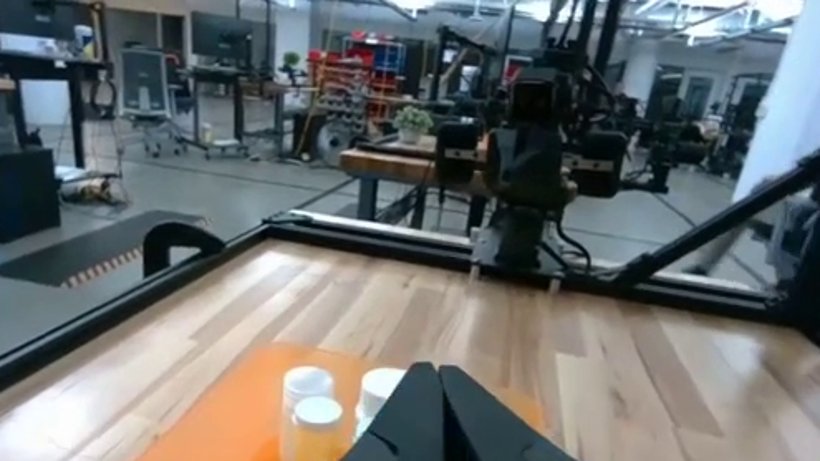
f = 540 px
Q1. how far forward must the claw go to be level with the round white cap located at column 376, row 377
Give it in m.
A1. ~0.191 m.

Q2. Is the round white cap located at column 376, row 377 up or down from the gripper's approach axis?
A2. Down.

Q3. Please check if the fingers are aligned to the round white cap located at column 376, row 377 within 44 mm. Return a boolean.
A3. False

